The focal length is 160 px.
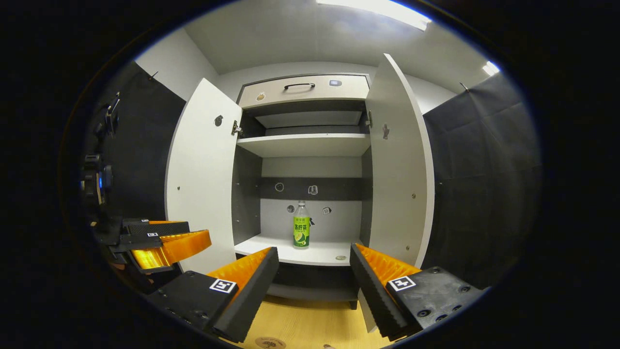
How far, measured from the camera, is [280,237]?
2.159 ft

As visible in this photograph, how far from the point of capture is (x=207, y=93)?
1.028 feet

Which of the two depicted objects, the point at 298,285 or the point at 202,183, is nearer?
the point at 202,183

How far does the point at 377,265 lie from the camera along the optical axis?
95mm

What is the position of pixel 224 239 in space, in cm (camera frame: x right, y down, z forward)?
(-28.4, 22.7, 42.1)

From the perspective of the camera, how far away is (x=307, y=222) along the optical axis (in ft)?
1.803

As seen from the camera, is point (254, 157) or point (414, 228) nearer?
point (414, 228)

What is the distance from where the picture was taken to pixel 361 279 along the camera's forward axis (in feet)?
0.306

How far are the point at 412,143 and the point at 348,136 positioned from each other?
0.284 meters

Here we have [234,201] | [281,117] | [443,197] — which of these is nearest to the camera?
[234,201]

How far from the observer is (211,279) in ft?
0.205

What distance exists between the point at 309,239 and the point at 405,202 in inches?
20.53

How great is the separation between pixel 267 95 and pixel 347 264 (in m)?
0.726

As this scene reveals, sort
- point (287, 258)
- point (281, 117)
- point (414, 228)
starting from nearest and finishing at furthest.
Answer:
point (414, 228), point (287, 258), point (281, 117)

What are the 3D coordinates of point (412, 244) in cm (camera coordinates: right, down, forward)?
(15.9, 11.7, 18.4)

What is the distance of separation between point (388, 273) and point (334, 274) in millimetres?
728

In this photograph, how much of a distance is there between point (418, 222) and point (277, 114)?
648 mm

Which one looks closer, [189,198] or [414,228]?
[414,228]

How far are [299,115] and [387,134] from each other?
42.5cm

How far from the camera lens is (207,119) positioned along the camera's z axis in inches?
13.44

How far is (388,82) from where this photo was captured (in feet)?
0.829

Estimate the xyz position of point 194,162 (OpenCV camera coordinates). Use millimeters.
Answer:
(-299, -46, 316)

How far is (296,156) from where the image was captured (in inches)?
28.46
